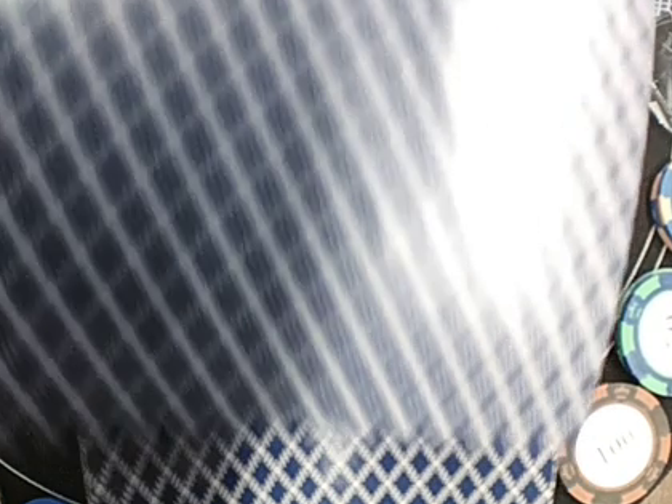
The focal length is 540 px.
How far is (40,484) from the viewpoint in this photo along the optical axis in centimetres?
16.8

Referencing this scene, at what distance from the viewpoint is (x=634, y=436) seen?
0.141m

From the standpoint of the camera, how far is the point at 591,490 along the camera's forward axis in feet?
0.459

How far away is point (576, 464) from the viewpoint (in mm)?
142

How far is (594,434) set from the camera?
5.65 inches

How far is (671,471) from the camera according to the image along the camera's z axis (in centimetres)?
14.5

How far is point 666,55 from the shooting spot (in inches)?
6.50

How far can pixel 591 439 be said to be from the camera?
0.143 m
